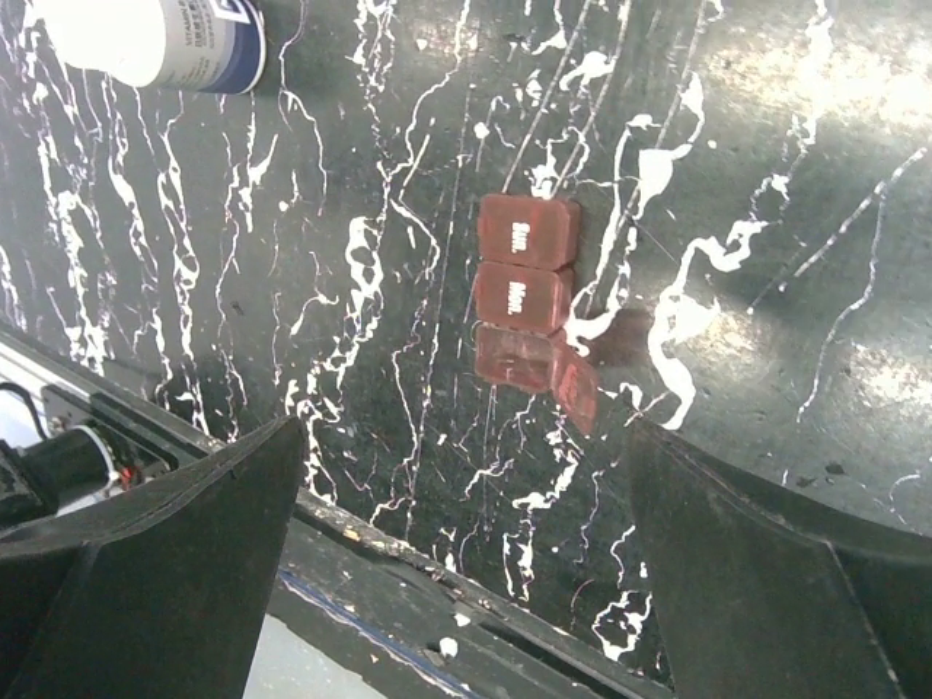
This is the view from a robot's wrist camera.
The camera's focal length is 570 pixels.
side-to-side offset of the white pill bottle from fingertips
[cm] -> Left by 13.3 cm
side-to-side offset of the reddish-brown pill box at [526, 232] from fingertips
[cm] -> Right by 2.6 cm
How far forward along the gripper's pointing direction does the white pill bottle sit relative to the gripper's fingertips in cm? -> 19.7 cm
